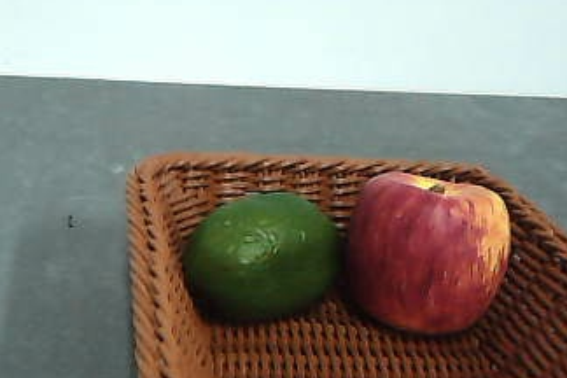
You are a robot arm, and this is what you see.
**Question:** Does the green fruit at [265, 252] measure narrower than 0.2 m?
**Answer:** yep

**Question:** To end up at the red-yellow apple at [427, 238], should the green fruit at [265, 252] be nudged left or right?
**Answer:** right

**Question:** Which direction, right or left, would a robot push the green fruit at [265, 252] to get it to the basket at [564, 331]?
**Answer:** right

**Question:** In the image, does the green fruit at [265, 252] appear up or down from the basket at [564, 331]?
**Answer:** up

